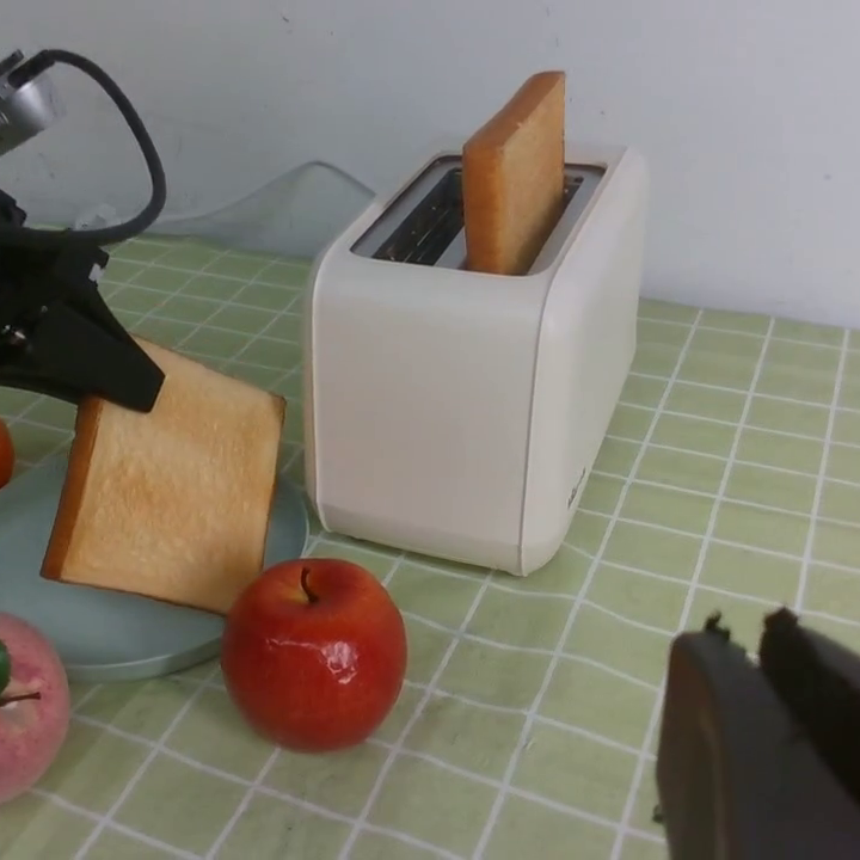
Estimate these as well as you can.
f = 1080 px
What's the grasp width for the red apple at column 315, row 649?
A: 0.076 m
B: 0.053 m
A
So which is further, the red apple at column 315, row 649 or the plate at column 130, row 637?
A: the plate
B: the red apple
A
